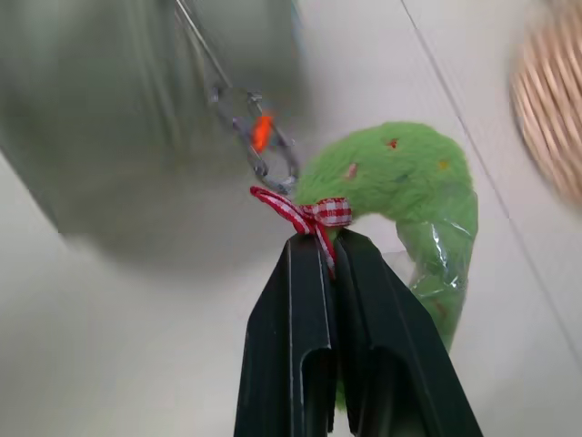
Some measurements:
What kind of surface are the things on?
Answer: A plain whitish surface with a thin dark line across it
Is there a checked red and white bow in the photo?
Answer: Yes, there is a small red and white checked bow just above the gripper's tips.
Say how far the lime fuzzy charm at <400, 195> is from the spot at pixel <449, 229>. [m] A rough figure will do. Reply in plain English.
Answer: Around 0.02 m, point to point.
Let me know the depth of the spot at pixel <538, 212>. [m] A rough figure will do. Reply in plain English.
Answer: Maybe 0.32 m.
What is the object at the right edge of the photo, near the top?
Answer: It is a tan woven item that looks like wicker, only partly in view.
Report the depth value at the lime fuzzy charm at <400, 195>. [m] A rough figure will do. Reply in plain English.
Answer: The depth is 0.10 m.
